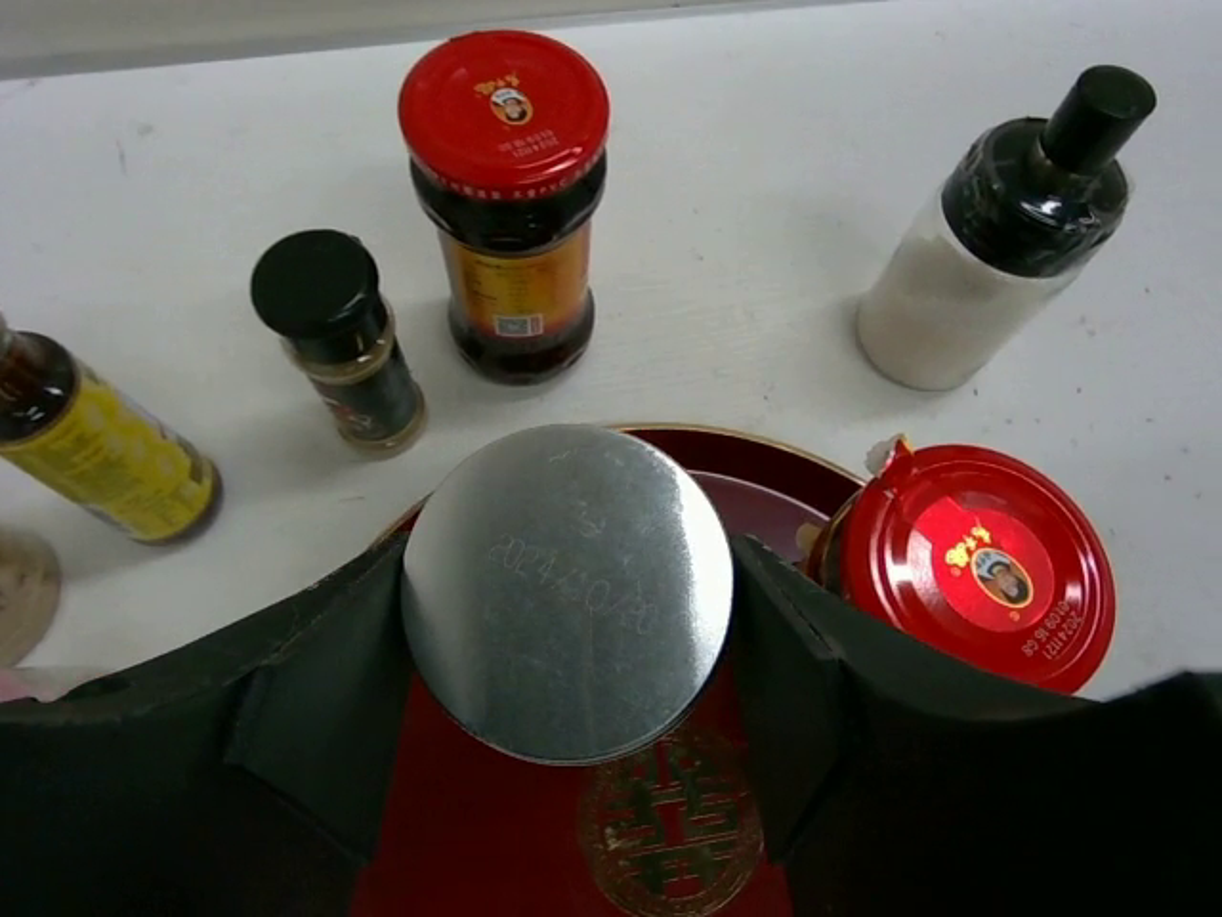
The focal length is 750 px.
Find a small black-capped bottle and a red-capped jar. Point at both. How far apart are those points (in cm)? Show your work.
Small black-capped bottle: at (316, 295), depth ≈ 23.6 cm
Red-capped jar: at (503, 109), depth ≈ 22.8 cm
Difference in the image plane ≈ 8.2 cm
Depth difference = 23.6 - 22.8 = 0.8 cm
Distance = √(difference in the image plane² + depth difference²) = √(8.2² + 0.8²) = 8.2 cm
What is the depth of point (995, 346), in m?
0.321
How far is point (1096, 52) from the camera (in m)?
0.448
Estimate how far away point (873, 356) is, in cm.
35.1
